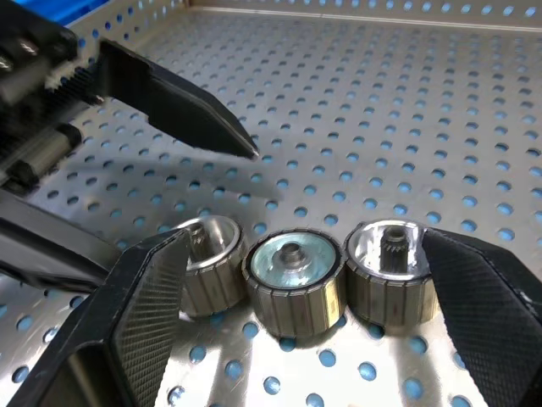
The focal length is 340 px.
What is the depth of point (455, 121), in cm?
19.3
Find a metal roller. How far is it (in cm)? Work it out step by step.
Position in the image: (294, 275)
Edge pixels: (283, 231), (314, 334)
Apparent size = √((314 − 283)² + (334 − 231)²) = 108 px
Physical size ≈ 3.9 cm
Distance from the camera = focal length × physical size / apparent size = 340 × 3.9 / 108 = 12.3 cm
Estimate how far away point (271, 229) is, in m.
0.157
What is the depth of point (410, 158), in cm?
17.7
